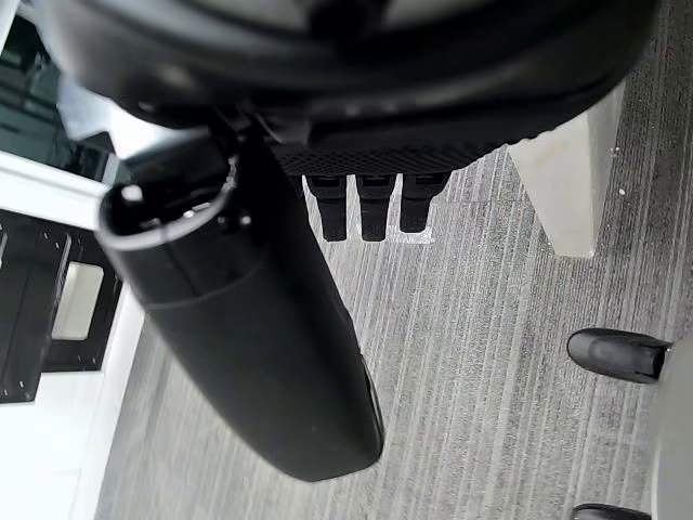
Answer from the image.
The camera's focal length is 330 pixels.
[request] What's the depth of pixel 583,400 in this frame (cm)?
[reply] 49.5 cm.
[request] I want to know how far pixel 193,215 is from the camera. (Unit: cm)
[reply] 4.7 cm.
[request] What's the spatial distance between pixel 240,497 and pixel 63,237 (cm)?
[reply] 89.6 cm.
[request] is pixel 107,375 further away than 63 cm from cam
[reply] Yes.
